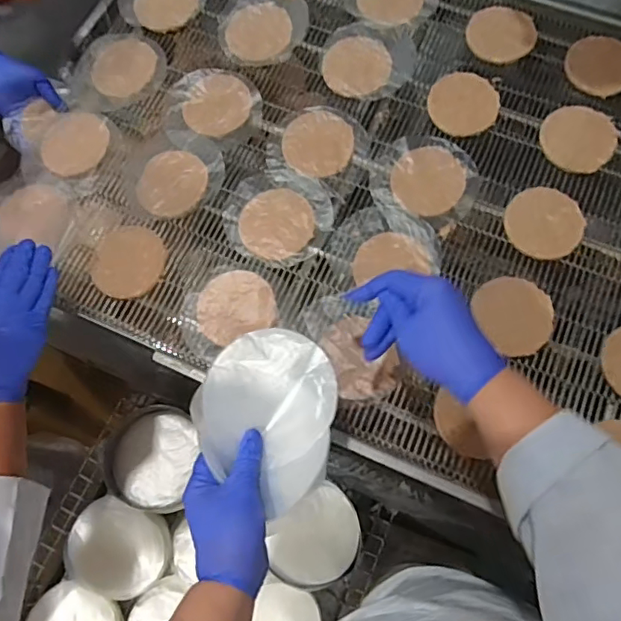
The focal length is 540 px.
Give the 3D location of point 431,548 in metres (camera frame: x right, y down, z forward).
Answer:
(0.286, 0.563, 1.272)

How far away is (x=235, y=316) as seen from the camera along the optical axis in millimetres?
585

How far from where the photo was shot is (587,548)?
0.34 meters

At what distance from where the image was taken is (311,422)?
47.3cm

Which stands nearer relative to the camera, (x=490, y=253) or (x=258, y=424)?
(x=258, y=424)

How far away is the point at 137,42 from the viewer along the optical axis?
0.70 metres

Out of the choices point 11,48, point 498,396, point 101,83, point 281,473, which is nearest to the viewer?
point 498,396

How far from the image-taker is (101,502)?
0.78 m

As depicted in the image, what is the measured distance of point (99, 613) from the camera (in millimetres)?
757

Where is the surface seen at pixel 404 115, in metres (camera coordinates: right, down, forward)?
(0.115, -0.239, 0.662)

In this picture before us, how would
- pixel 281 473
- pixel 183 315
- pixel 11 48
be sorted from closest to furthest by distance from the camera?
pixel 281 473 < pixel 183 315 < pixel 11 48

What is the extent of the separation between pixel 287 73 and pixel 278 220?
0.684 ft

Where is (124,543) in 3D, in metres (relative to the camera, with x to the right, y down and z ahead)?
(-0.265, 0.332, 0.766)

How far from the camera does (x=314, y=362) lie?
49.1cm

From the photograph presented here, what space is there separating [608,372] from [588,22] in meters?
0.47

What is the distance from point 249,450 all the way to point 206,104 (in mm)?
438

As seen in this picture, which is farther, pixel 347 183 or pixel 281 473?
pixel 347 183

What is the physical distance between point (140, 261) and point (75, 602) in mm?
517

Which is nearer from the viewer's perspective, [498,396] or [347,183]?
[498,396]

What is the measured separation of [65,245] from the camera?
612 mm

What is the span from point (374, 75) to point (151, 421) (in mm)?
567

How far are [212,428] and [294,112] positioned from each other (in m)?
0.41

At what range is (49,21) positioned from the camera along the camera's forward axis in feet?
3.11
